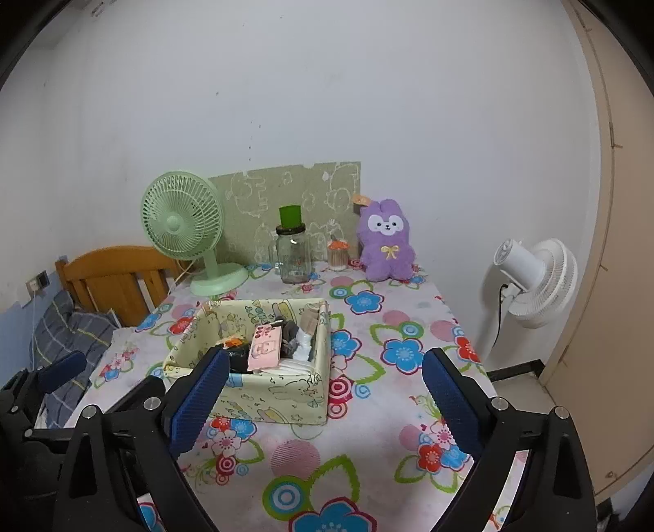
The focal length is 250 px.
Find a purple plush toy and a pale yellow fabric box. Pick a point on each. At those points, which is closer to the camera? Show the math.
Purple plush toy: pixel (382, 229), depth ≈ 59.7 cm
Pale yellow fabric box: pixel (264, 396), depth ≈ 25.2 cm
Comparison: 25.2 < 59.7
Answer: pale yellow fabric box
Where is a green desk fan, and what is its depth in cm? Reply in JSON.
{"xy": [180, 206], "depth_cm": 45.3}
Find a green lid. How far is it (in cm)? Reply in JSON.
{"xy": [289, 215], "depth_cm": 56.3}
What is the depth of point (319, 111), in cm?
55.7
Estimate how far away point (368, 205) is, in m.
0.64
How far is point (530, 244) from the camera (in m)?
0.69
